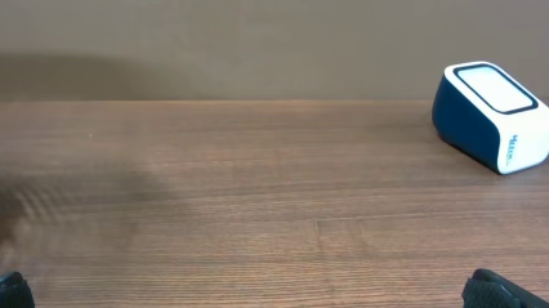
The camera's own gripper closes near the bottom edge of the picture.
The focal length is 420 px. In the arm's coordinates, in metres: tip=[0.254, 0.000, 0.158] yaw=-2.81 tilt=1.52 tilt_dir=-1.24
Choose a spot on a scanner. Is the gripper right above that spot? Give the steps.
Scanner: pixel (492, 117)
Spot straight below the gripper: below the image
Offset right in the image ≈ 0.256 m
Offset up in the image ≈ 0.329 m
Image right, in the arm's axes = (cos(yaw), sin(yaw)) = (cos(-2.81), sin(-2.81)) = (-0.946, -0.326)
Image up, in the arm's axes = (-sin(yaw), cos(yaw)) = (0.326, -0.946)
Move = offset right * image right + offset up * image up = 0.256 * (-0.946, -0.326) + 0.329 * (0.326, -0.946) = (-0.135, -0.395) m
Target = tip + move = (0.254, 0.000) + (-0.135, -0.395) = (0.119, -0.395) m
Distance to move = sqrt((-0.135)^2 + (-0.395)^2) = 0.417 m
Lined up (within 0.02 m)? 0.417 >= 0.02, so no
